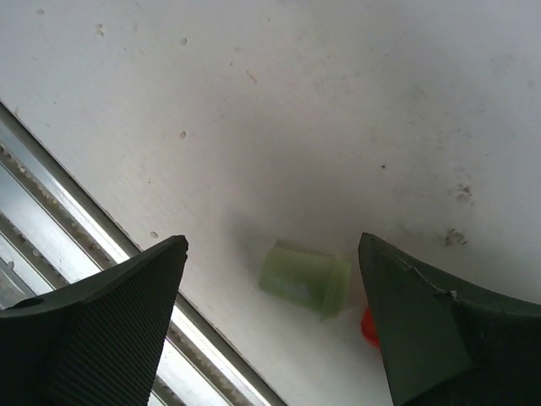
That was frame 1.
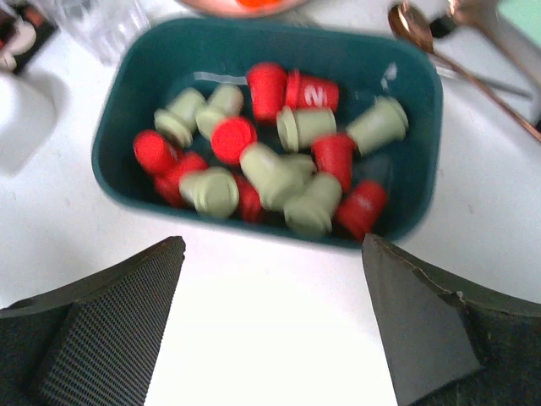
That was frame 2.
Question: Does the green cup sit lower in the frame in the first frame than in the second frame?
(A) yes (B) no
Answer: A

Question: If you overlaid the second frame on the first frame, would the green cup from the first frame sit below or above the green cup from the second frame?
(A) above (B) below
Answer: B

